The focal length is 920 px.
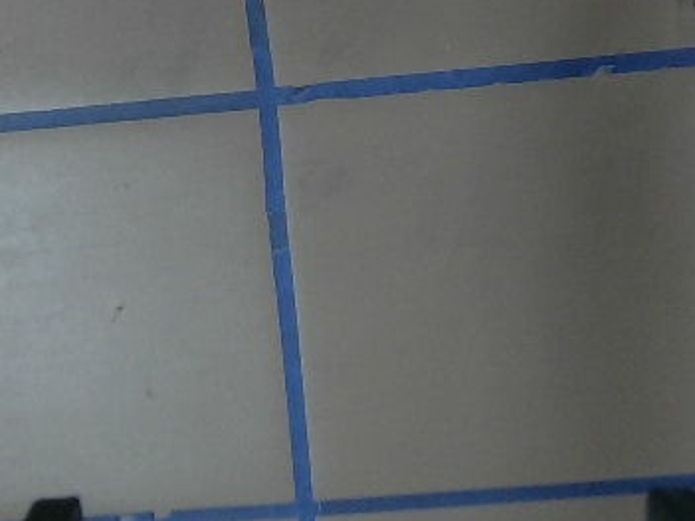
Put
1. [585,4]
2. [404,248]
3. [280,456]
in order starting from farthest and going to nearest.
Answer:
[280,456] → [404,248] → [585,4]

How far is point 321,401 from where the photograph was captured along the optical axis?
1.759ft

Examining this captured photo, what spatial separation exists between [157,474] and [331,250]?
17.1 centimetres

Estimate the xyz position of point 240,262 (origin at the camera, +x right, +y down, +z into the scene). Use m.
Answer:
(-0.060, 0.001, 0.511)

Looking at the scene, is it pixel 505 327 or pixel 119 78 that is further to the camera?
pixel 505 327

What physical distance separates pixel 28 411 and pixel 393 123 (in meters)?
0.267

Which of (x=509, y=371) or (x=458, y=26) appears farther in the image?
(x=509, y=371)

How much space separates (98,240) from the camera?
50.5 centimetres

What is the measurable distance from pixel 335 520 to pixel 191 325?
0.146m

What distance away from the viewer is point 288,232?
1.663 feet

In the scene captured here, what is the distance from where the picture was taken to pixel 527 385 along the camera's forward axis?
1.761ft

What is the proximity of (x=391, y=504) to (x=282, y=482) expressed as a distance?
6.5 centimetres

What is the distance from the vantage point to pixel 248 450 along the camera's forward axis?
0.544 metres

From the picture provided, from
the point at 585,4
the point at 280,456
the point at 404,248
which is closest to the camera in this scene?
the point at 585,4

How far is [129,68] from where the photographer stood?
0.478m

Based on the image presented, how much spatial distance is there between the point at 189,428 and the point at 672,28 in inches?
13.57

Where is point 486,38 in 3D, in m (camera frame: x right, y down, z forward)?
(0.073, -0.116, 0.480)

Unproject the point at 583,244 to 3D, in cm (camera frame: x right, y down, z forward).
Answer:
(12.8, -0.9, 51.3)

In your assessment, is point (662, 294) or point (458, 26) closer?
point (458, 26)

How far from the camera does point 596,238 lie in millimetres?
513

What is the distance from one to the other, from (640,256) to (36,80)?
1.121 ft

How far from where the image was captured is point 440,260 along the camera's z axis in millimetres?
514

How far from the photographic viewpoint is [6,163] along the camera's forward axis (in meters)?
0.491
